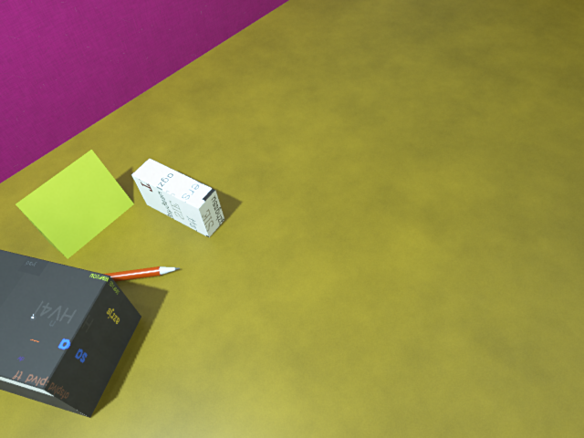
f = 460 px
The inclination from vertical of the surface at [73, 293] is 90°.
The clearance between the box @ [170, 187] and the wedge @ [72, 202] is 13 millimeters.
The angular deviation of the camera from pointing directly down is 37°.
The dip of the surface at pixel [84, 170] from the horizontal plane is 64°.
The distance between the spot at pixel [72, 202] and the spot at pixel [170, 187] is 91 millimeters.
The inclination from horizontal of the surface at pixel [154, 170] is 0°.
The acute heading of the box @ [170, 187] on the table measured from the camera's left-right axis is 32°.
